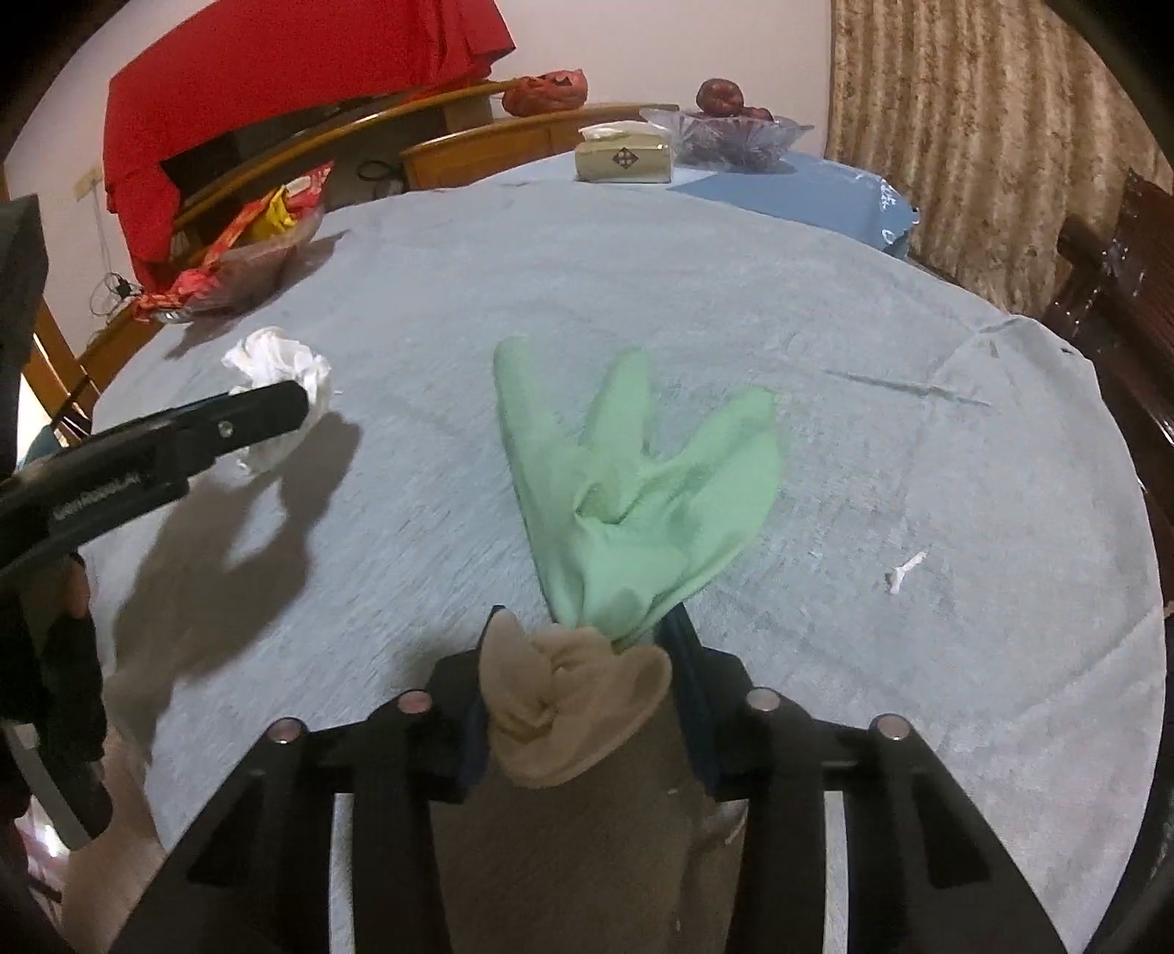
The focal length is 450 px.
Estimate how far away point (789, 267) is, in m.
0.266
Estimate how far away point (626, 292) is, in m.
0.256
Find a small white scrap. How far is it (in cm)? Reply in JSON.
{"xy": [894, 574], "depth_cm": 12.7}
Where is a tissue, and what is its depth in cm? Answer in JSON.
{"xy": [266, 356], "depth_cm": 13.4}
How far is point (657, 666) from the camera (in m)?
0.094
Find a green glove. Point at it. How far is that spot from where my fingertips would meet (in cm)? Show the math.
Where the fingertips would meet: at (591, 626), depth: about 12.9 cm
Green glove: at (629, 531), depth: about 13.9 cm
Ahead = object depth - fingertip depth = 13.9 - 12.9 = 1.0 cm
Right of the fingertips: about 1.2 cm
Down from the fingertips: about -2.7 cm
Straight-line distance = sqrt(ahead^2 + right^2 + down^2) = sqrt(1.0^2 + 1.2^2 + (-2.7)^2) = 3.1 cm
